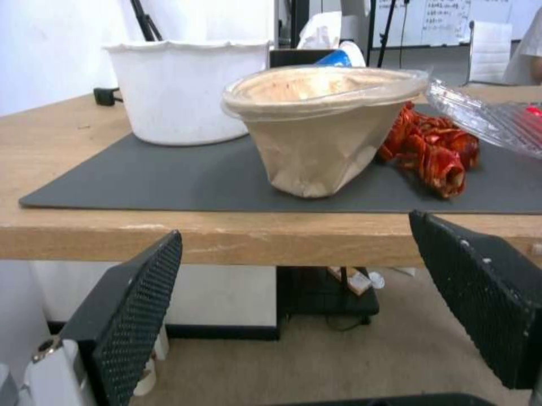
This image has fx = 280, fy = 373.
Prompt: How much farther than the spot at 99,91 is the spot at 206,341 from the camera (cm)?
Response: 52.3

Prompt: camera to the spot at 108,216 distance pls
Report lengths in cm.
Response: 20.4

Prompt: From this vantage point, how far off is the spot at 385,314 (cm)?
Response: 121.2

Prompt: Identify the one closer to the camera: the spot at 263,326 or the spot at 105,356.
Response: spot at 105,356

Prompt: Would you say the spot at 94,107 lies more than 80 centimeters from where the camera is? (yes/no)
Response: No

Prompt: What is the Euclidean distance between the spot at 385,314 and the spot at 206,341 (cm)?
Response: 77.6

